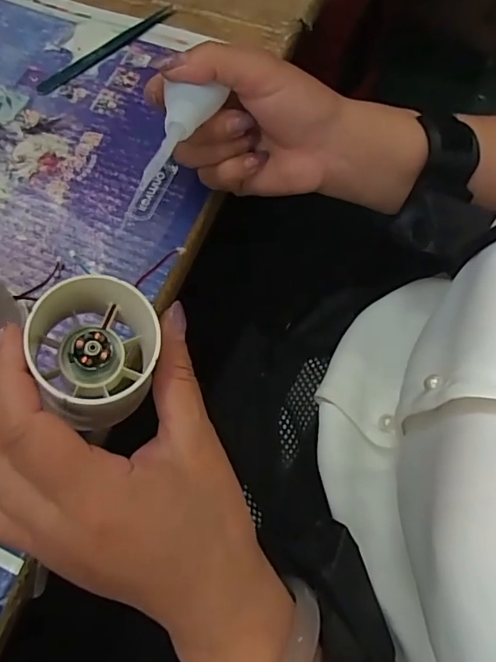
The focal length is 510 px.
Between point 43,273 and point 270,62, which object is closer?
point 270,62

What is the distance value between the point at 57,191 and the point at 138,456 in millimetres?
197

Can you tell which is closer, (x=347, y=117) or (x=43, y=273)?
(x=347, y=117)

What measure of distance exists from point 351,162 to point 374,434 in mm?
155

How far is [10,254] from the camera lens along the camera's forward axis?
30.4 centimetres

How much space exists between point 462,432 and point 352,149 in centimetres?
15.7

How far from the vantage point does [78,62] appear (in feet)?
1.158

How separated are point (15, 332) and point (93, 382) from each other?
42mm

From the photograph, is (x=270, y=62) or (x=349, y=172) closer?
(x=270, y=62)

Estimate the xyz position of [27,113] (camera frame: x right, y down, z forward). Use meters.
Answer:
(-0.156, -0.154, 0.336)

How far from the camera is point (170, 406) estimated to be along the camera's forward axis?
21.4 centimetres

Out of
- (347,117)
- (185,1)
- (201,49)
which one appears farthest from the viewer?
(185,1)

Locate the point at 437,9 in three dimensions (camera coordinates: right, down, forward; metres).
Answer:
(0.443, -0.752, 1.160)

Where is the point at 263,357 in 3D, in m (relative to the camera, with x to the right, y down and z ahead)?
(0.010, 0.017, 0.377)

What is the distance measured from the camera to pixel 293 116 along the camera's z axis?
0.265 metres

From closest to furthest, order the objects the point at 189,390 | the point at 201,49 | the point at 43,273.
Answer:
the point at 189,390 < the point at 201,49 < the point at 43,273

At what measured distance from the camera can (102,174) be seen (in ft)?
1.061

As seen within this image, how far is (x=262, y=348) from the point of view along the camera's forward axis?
37.8 centimetres

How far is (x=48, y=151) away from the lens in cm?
32.6

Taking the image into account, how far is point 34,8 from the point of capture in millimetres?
370

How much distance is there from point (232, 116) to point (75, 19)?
21.1 centimetres

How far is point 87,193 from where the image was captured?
317 millimetres

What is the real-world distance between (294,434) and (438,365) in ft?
0.421
